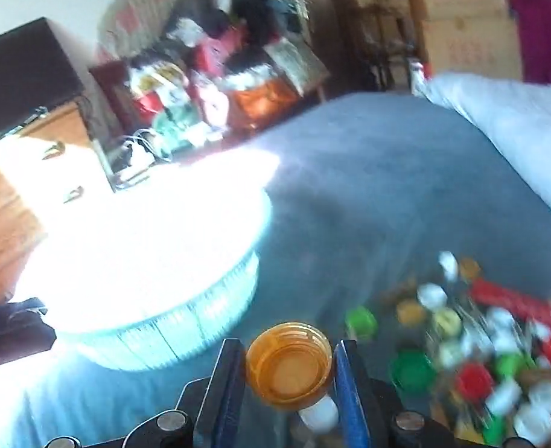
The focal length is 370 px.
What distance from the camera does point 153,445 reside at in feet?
0.20

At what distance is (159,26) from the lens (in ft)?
5.73

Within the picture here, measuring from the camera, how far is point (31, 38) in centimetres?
126.1

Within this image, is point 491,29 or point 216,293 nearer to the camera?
point 216,293

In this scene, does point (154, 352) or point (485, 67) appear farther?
point (485, 67)

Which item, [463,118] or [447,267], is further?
[463,118]

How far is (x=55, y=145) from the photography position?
1.18 m

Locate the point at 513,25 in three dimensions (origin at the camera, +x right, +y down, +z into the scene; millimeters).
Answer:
(914, -806, 1086)

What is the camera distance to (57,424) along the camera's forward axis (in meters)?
0.33

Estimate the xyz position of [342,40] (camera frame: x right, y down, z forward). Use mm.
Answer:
(515, -1471, 2668)

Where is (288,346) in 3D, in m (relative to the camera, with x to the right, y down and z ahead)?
(0.004, 0.038, 0.112)

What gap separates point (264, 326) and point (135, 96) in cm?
150.6

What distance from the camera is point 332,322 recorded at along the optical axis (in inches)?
15.61

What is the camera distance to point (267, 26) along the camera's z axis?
196.0 cm

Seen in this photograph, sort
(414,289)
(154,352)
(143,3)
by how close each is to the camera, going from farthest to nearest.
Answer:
(143,3) > (414,289) > (154,352)

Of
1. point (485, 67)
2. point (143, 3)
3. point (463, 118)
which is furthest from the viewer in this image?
point (143, 3)

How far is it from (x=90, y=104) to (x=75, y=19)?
0.48 m

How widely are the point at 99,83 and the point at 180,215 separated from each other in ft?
4.50

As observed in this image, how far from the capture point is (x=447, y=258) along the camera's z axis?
16.09 inches

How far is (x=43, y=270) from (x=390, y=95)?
1.18 m

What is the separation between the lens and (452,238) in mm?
475

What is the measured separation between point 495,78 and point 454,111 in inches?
21.68

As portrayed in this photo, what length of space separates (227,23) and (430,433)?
6.545 feet
